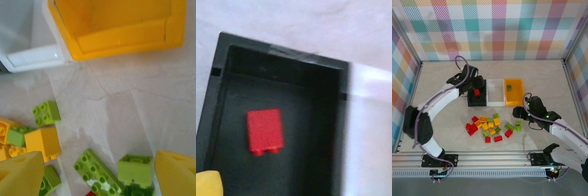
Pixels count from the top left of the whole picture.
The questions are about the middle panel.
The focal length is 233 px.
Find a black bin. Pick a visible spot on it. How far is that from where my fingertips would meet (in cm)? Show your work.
Where the fingertips would meet: pixel (310, 182), depth ≈ 9.3 cm
Black bin: pixel (300, 183), depth ≈ 25.7 cm
Ahead = object depth - fingertip depth = 25.7 - 9.3 = 16.4 cm
Right of the fingertips ≈ -1.0 cm
Down from the fingertips ≈ 6.3 cm
Distance = √(ahead² + right² + down²) = √(16.4² + (-1.0)² + 6.3²) = 17.6 cm
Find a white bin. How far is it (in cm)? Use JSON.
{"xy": [383, 147], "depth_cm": 30.0}
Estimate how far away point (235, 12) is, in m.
0.278
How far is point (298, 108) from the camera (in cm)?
27.4
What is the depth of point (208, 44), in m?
0.260
